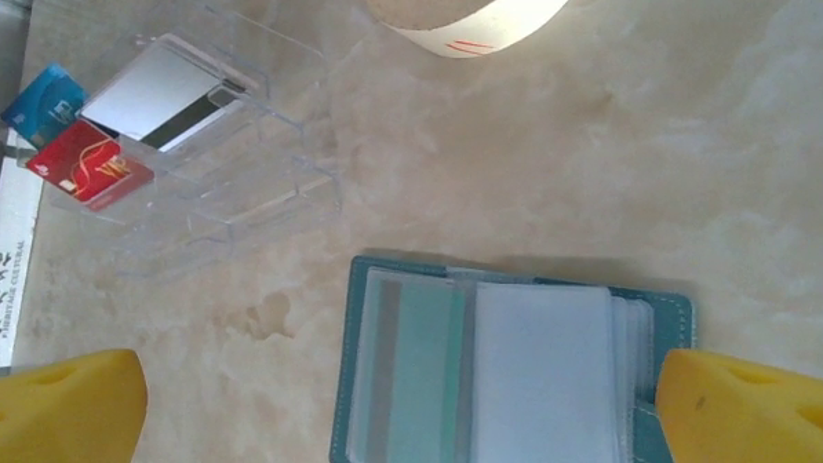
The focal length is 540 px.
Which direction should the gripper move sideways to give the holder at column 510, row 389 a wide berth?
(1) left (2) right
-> 1
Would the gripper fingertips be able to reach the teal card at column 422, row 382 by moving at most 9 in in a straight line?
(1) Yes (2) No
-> 1
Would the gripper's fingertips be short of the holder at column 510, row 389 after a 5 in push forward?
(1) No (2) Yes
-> 1
